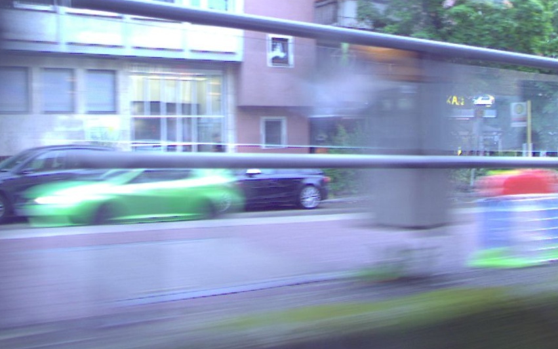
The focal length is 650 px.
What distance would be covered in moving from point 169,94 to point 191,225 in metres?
2.22

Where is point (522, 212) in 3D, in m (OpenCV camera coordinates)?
(1.13, 0.17, 3.18)

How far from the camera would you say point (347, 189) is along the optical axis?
2717 millimetres

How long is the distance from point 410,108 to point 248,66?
2206 centimetres

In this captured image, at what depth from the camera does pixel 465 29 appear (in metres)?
24.7

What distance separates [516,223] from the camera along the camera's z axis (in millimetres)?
3296

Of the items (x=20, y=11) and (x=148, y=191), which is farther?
(x=148, y=191)

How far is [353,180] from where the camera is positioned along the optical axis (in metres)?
2.58

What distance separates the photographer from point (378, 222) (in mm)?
2622

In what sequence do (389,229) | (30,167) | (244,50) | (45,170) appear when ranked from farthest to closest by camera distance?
(244,50)
(389,229)
(45,170)
(30,167)

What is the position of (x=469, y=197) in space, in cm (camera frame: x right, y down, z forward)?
(87, 10, 310)

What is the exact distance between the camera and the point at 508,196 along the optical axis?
128 inches

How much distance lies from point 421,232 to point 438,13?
23.6 m

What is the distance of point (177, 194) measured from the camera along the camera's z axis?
12.2 m

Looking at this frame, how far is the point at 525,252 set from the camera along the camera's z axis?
3320mm

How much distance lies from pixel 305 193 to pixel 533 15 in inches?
386

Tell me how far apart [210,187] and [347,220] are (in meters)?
10.2

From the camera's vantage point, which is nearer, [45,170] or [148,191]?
[45,170]

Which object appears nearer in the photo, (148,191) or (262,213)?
(262,213)

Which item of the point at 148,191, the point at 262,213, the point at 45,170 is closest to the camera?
the point at 45,170

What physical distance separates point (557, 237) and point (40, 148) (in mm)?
2655

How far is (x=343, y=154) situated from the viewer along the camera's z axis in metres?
2.33

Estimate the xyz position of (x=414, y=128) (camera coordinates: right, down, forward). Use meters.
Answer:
(0.52, -0.18, 2.57)
